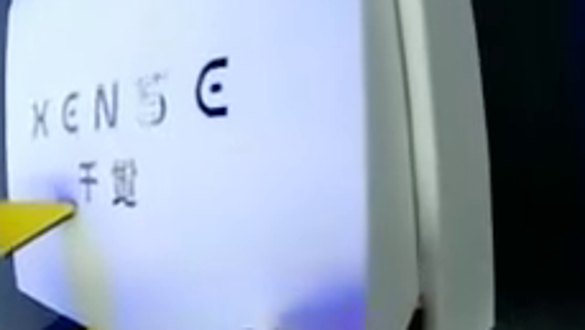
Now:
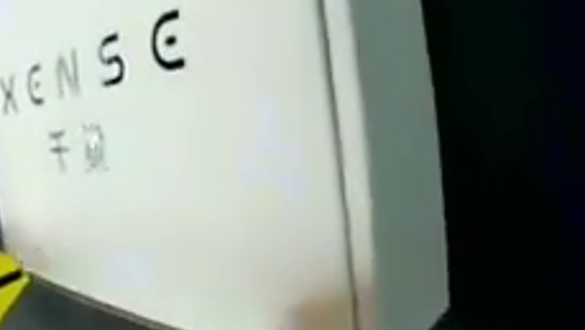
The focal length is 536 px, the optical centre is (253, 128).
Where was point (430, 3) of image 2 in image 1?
[483, 54]
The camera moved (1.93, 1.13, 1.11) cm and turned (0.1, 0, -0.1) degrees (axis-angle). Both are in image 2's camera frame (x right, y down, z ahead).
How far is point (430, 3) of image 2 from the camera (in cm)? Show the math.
Match in image 1: (483, 54)
Lens distortion: too large to triangulate
Depth ≈ 12.7 cm
